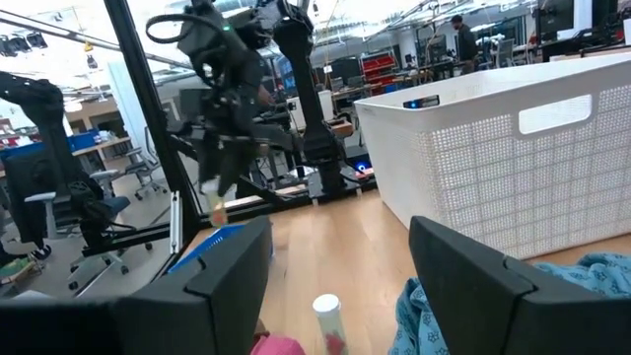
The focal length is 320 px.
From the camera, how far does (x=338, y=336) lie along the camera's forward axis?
0.316 meters

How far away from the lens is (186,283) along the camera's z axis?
63mm

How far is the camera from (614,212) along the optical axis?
382 mm

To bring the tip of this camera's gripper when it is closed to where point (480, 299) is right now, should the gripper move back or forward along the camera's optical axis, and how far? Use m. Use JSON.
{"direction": "back", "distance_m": 0.040}

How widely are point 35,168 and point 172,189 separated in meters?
2.876

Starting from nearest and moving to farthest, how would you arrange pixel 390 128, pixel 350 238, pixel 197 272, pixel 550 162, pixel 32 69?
pixel 197 272 < pixel 550 162 < pixel 390 128 < pixel 350 238 < pixel 32 69

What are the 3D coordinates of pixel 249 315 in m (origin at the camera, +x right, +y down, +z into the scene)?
(-0.017, 0.036, 0.083)

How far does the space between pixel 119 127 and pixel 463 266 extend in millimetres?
6226

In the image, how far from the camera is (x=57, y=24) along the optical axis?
4584 mm

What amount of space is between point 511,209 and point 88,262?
3.861 meters

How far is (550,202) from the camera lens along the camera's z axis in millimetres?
372

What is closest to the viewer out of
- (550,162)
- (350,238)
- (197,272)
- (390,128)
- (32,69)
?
(197,272)

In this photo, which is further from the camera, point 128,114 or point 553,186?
point 128,114

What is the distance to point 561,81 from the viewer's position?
1.046 ft

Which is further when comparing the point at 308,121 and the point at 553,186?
the point at 308,121

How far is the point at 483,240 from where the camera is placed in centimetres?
37.8

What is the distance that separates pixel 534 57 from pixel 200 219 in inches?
165.46

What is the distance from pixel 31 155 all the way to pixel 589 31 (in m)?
5.495

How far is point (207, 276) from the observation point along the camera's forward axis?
6.5 centimetres

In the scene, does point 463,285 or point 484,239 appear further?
point 484,239

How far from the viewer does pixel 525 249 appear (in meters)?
0.391

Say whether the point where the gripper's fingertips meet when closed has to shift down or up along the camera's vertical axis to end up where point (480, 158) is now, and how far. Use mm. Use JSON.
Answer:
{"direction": "up", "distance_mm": 38}

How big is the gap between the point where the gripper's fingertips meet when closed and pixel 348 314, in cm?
31.0

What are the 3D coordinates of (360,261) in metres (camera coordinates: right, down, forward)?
(0.069, 0.129, 0.484)

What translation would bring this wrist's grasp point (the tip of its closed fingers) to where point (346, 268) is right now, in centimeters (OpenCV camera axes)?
(3.7, 11.9, 36.6)

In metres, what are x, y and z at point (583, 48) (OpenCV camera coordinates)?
(2.840, -1.345, 3.351)

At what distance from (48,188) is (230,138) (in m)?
3.257
